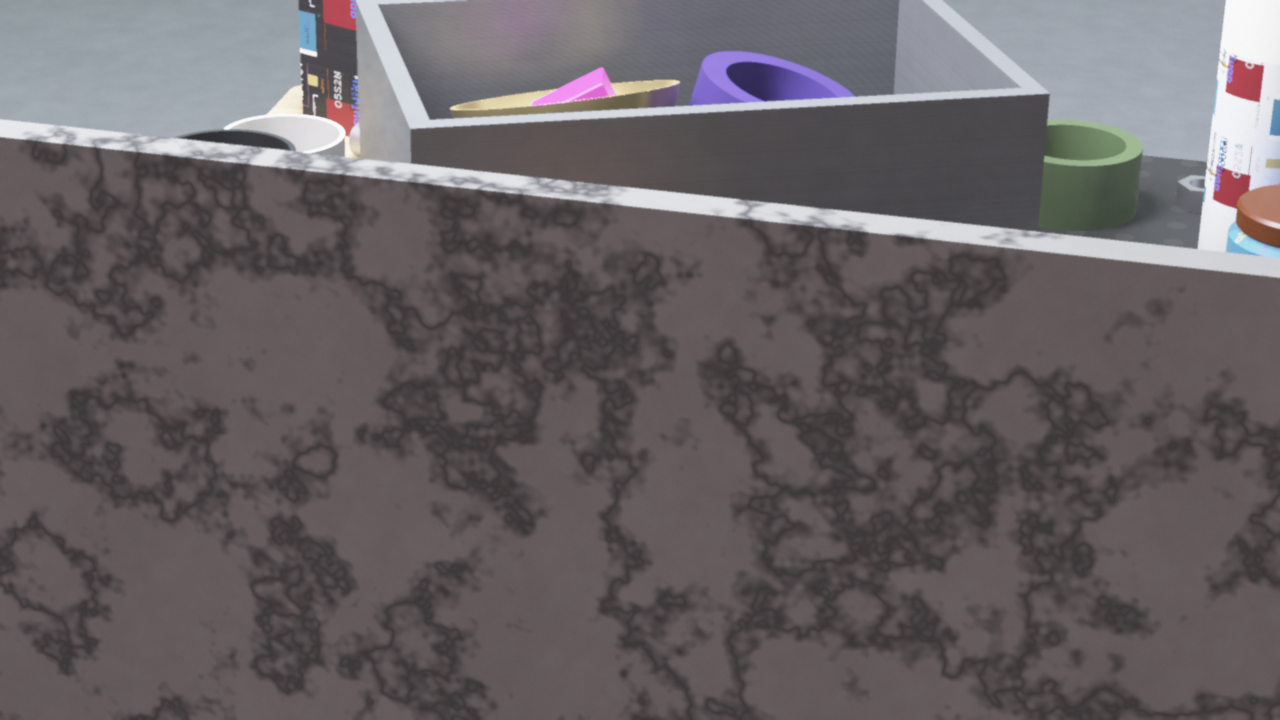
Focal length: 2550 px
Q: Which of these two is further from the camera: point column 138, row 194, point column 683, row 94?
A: point column 683, row 94
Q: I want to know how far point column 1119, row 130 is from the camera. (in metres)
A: 1.8 meters
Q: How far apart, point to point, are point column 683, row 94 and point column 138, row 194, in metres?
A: 0.7 meters
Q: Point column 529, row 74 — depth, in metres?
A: 1.7 meters
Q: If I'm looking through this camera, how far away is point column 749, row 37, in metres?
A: 1.7 meters
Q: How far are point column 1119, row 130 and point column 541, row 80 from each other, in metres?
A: 0.4 meters
